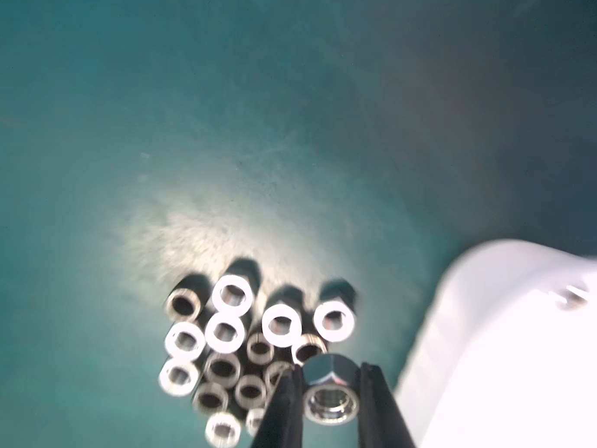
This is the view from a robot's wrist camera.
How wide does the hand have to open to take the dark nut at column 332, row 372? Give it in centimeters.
1.5 centimeters
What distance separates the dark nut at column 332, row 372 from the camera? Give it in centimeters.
Its depth is about 8.2 centimeters.
